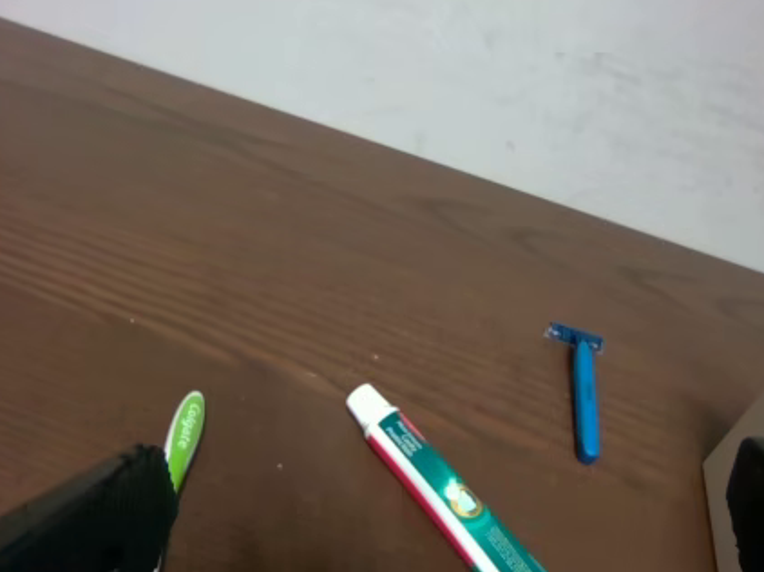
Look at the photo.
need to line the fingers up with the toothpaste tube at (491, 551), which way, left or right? right
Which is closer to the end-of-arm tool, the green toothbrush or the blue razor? the green toothbrush
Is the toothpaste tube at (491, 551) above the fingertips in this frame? no
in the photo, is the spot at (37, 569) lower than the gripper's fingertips yes
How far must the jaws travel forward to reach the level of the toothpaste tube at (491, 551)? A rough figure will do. about 4 in
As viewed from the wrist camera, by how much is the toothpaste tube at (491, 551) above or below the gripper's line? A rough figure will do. down by 6 in
